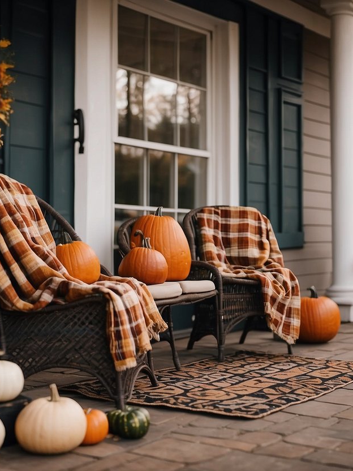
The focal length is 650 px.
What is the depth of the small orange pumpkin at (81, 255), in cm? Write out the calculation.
Endpoints: (55, 247), (100, 270)
Physical size ≈ 21.9 cm
Apparent size = √((100 − 55)² + (270 − 247)²) = 51 px
Distance from the camera = focal length × physical size / apparent size = 650 × 21.9 / 51 = 279.1 cm
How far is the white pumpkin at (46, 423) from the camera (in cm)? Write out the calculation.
Endpoints: (14, 424), (87, 424)
Physical size ≈ 22.2 cm
Apparent size = 87 − 14 = 73 px
Distance from the camera = focal length × physical size / apparent size = 650 × 22.2 / 73 = 197.7 cm
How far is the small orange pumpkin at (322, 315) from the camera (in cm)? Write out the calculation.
Endpoints: (313, 286), (313, 344)
Physical size ≈ 36.0 cm
Apparent size = 344 − 286 = 58 px
Distance from the camera = focal length × physical size / apparent size = 650 × 36.0 / 58 = 403.4 cm
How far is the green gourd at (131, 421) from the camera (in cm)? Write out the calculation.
Endpoints: (108, 423), (150, 423)
Physical size ≈ 13.8 cm
Apparent size = 150 − 108 = 42 px
Distance from the camera = focal length × physical size / apparent size = 650 × 13.8 / 42 = 213.6 cm
